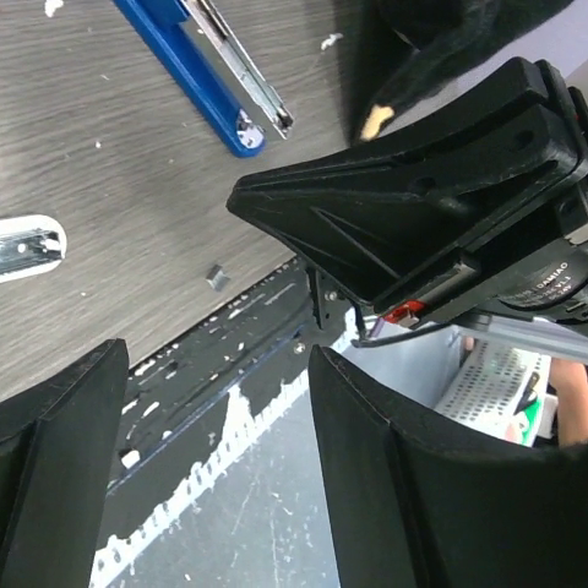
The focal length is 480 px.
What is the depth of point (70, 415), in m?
0.095
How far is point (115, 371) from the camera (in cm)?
13.5
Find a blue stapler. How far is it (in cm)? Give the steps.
Position in the image: (189, 36)
Endpoints: (180, 84), (237, 40)
Size in pixels = √((237 − 180)² + (84 − 40)²) = 72 px
Real size ≈ 3.9 cm
Depth = focal length × real size / size in pixels = 480 × 3.9 / 72 = 26.0 cm
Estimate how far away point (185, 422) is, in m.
0.335
